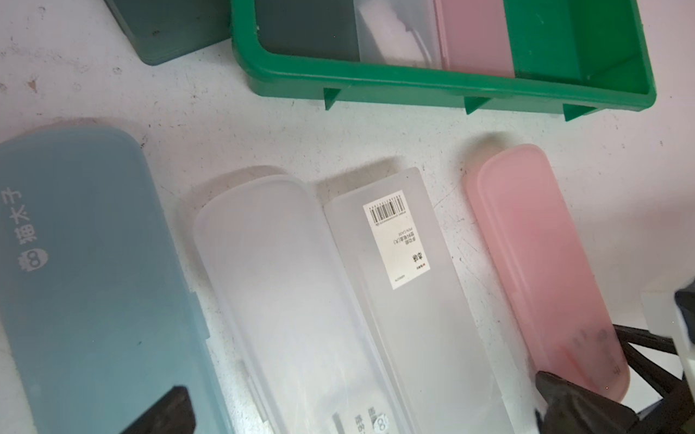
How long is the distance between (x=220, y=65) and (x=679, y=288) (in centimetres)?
30.8

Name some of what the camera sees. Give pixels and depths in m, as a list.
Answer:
- barcode-labelled frosted case (415,321): 0.243 m
- blue pencil case (93,311): 0.186 m
- round-ended frosted case (296,333): 0.224 m

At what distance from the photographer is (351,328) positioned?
0.236 meters

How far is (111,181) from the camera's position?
7.70 inches

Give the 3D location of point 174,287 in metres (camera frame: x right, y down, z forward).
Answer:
(-0.092, 0.035, 0.202)

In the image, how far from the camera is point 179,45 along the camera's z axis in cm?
21.6

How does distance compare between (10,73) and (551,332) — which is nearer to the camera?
(10,73)

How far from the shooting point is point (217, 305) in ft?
0.736

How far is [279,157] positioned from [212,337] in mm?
112

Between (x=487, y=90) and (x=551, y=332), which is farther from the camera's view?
(x=551, y=332)

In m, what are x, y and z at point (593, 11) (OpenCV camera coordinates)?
(0.255, -0.200, 0.356)

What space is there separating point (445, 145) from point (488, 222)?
2.68 inches

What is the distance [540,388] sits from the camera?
28.8cm

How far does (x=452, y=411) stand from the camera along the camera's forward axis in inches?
9.67

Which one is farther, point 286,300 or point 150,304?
point 286,300

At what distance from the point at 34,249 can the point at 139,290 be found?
0.047 m

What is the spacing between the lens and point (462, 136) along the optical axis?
0.305m

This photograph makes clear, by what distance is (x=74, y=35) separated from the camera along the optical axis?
8.28 inches
